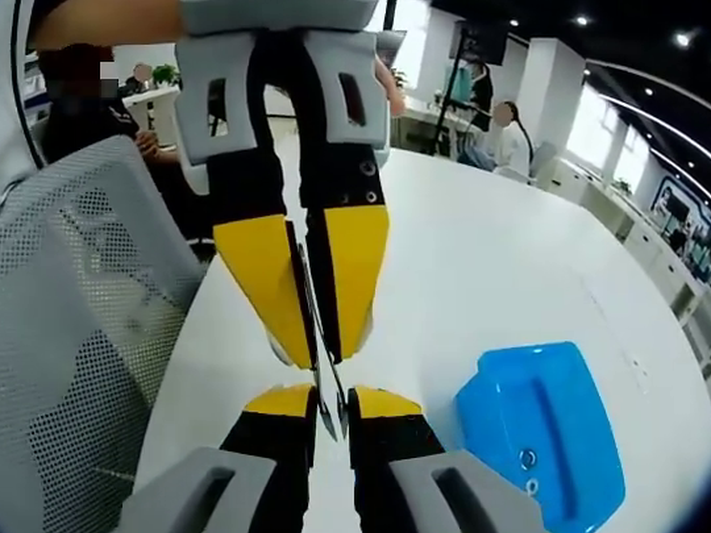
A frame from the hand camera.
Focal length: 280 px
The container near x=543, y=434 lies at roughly 17 centimeters from the camera.
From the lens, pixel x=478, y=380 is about 17 centimeters away.
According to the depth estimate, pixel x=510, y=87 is 325 centimeters from the camera.
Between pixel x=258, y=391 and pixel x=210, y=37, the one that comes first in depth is pixel x=210, y=37.
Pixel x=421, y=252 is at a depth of 35 centimeters.
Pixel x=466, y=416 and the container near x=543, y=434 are 9 centimeters apart.
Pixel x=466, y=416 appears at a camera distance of 17 centimeters.
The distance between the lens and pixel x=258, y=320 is 22 centimeters.
